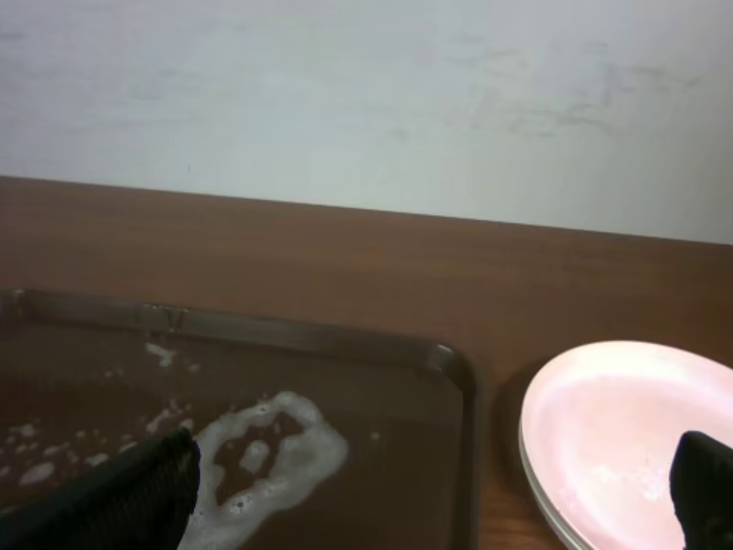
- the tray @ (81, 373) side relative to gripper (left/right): left
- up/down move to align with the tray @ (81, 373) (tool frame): 134 mm down
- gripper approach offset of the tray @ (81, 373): 208 mm
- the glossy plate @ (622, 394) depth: 354 mm
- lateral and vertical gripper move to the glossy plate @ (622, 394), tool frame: 135 mm to the right, 155 mm down
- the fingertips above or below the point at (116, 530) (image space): above
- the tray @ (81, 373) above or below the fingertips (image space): above
